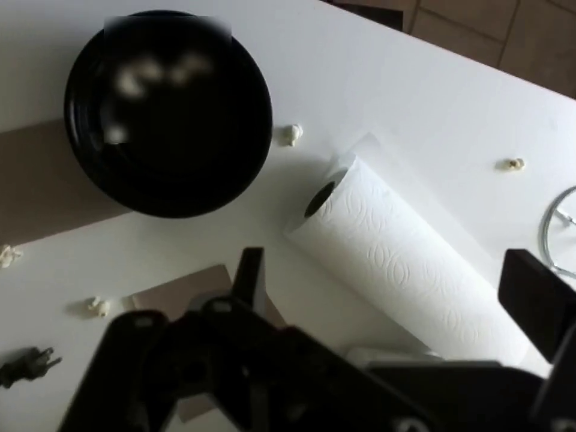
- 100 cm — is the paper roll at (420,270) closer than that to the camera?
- Yep
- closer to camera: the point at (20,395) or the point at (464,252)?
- The point at (20,395) is the nearer one.
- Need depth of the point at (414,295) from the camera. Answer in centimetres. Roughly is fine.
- The camera is 44 cm from the point at (414,295).
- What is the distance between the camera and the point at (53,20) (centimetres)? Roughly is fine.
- I'd say 41 cm.
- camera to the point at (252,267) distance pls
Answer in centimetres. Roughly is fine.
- Looks like 14 cm.
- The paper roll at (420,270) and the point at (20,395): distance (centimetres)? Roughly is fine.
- I get 44 cm.
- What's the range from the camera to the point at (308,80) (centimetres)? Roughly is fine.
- 47 cm or so.
